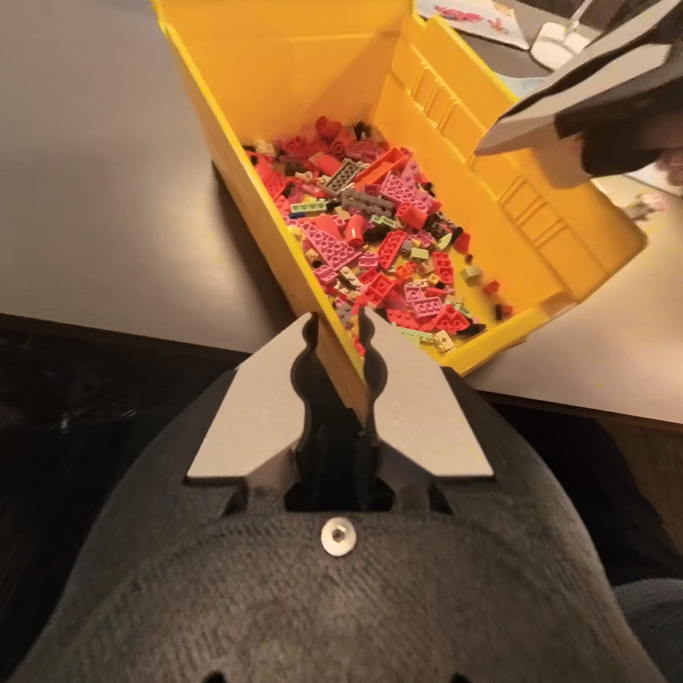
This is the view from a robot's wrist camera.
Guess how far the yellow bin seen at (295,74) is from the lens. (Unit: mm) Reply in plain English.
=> The depth is 247 mm.
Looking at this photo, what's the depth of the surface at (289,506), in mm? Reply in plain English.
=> The depth is 283 mm.
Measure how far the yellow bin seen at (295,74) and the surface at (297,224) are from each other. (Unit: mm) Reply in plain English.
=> The distance is about 128 mm.
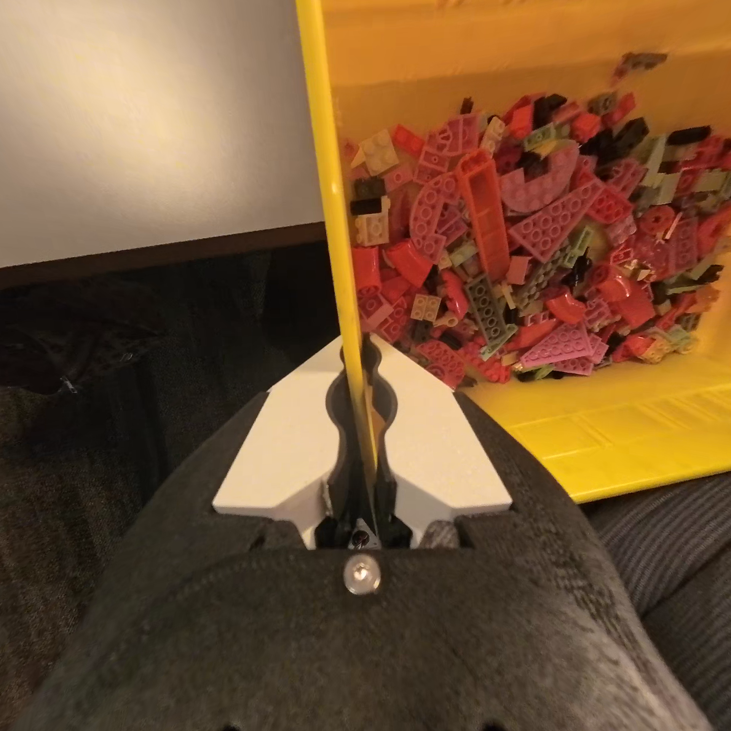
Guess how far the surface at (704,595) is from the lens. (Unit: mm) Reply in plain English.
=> The depth is 140 mm.
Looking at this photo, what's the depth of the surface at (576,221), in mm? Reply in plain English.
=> The depth is 176 mm.
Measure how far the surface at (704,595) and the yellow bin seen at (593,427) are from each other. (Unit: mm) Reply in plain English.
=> The distance is about 85 mm.
